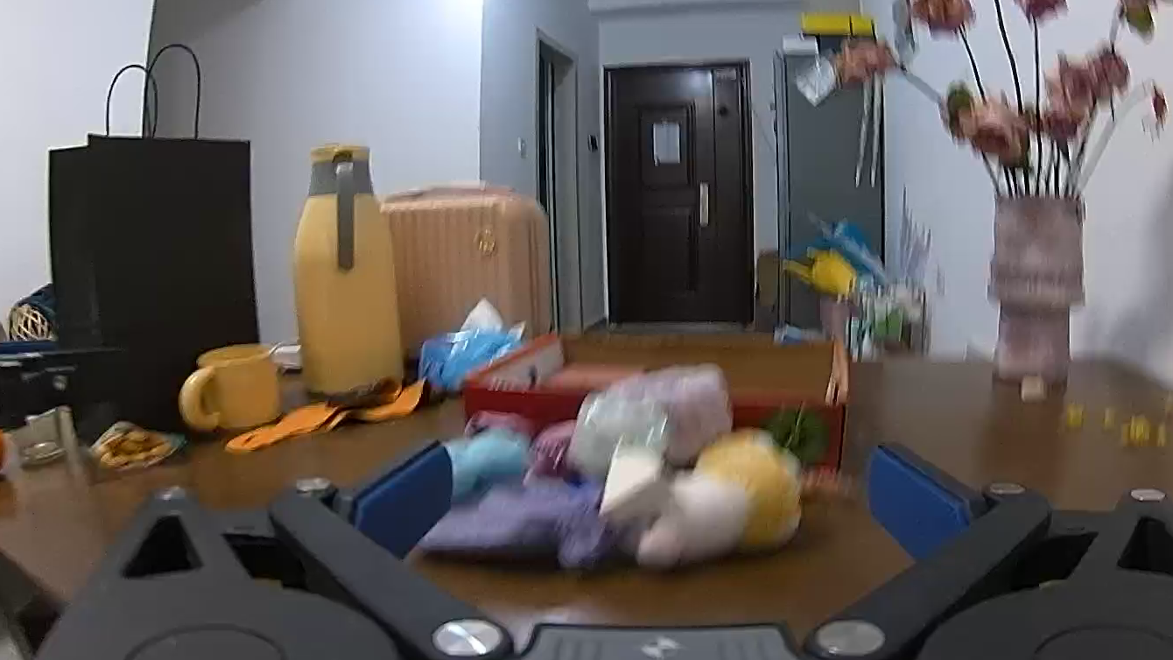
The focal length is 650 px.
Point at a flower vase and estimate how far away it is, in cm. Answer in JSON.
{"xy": [1037, 244], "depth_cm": 70.7}
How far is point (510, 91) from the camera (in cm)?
341.4
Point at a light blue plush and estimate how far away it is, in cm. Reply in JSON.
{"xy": [488, 458], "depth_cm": 40.0}
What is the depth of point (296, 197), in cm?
323.3
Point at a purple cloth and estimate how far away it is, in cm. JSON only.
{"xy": [546, 517], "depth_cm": 37.1}
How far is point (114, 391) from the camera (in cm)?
48.5
